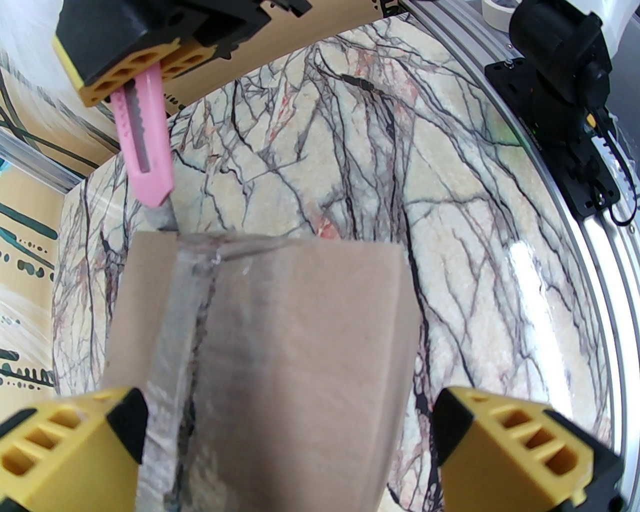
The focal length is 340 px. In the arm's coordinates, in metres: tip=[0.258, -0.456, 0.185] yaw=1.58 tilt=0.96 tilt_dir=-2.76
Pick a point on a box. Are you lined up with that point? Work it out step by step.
Box: at (300, 324)
Spot straight below the gripper: (285, 397)
Error right in the image ~ 0.006 m
Error up in the image ~ 0.024 m
Image right, in the arm's axes = (cos(yaw), sin(yaw)) = (cos(1.58), sin(1.58)) = (-0.009, 1.000)
Image up, in the arm's axes = (-sin(yaw), cos(yaw)) = (-1.000, -0.009)
Move = error right * image right + error up * image up = 0.006 * (-0.009, 1.000) + 0.024 * (-1.000, -0.009) = (-0.024, 0.006) m
Goal = tip + move = (0.258, -0.456) + (-0.024, 0.006) = (0.234, -0.450) m
Length of the move = sqrt((-0.024)**2 + 0.006**2) = 0.025 m
Lined up (within 0.02 m)? 0.025 >= 0.02, so no
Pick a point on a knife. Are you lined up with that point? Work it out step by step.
Knife: at (145, 144)
Spot straight below the gripper: (285, 397)
Error right in the image ~ -0.048 m
Error up in the image ~ 0.096 m
Image right, in the arm's axes = (cos(yaw), sin(yaw)) = (cos(1.58), sin(1.58)) = (-0.009, 1.000)
Image up, in the arm's axes = (-sin(yaw), cos(yaw)) = (-1.000, -0.009)
Move = error right * image right + error up * image up = -0.048 * (-0.009, 1.000) + 0.096 * (-1.000, -0.009) = (-0.096, -0.049) m
Goal = tip + move = (0.258, -0.456) + (-0.096, -0.049) = (0.162, -0.505) m
Length of the move = sqrt((-0.096)**2 + (-0.049)**2) = 0.108 m
Lined up (within 0.02 m)? 0.108 >= 0.02, so no
